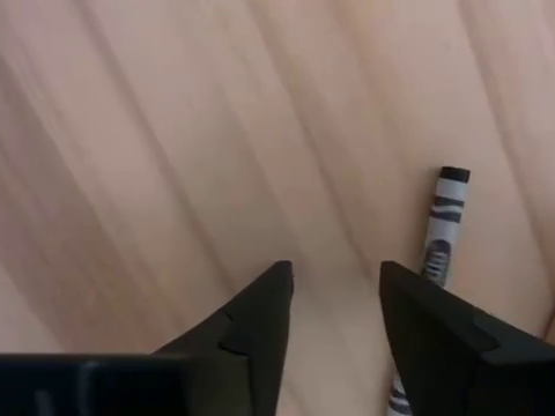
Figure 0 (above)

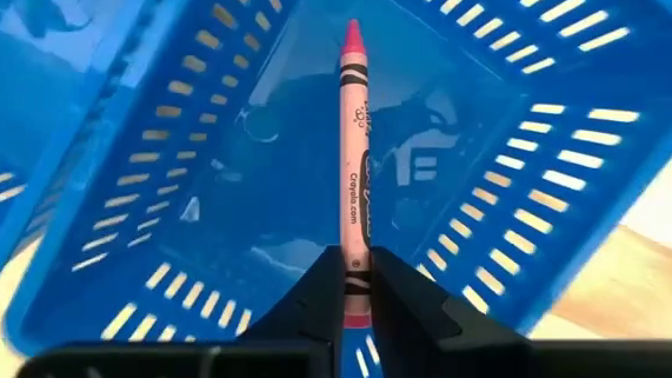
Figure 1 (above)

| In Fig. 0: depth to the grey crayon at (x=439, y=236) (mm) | 108 |
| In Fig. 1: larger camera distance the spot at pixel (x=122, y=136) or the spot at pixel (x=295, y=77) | spot at pixel (x=295, y=77) |
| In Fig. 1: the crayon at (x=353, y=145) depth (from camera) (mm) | 107 |
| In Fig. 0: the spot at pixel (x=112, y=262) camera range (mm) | 106 |
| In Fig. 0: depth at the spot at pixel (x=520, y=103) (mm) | 107 |
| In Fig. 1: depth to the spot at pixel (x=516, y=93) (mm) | 134 |
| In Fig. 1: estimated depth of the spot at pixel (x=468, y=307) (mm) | 70 |
